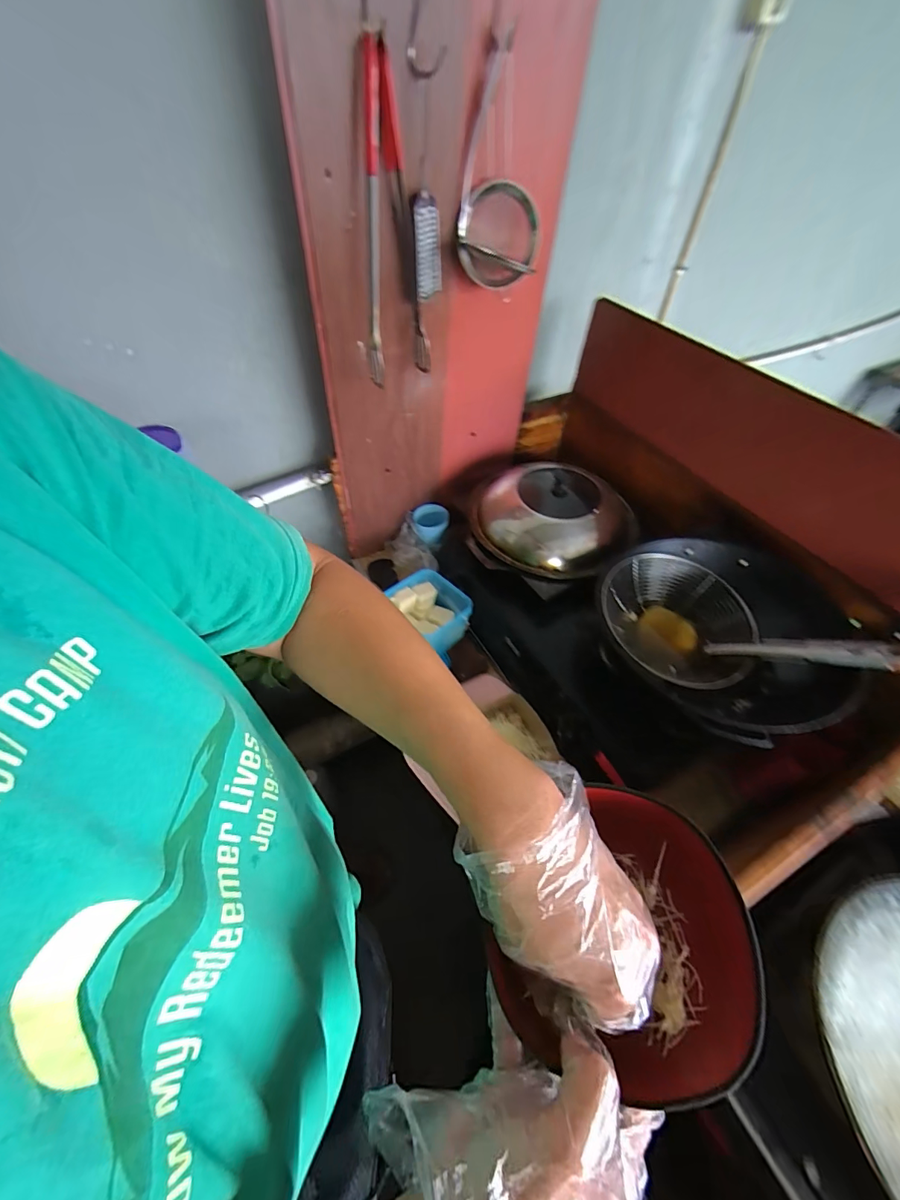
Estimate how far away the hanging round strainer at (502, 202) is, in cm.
57.8
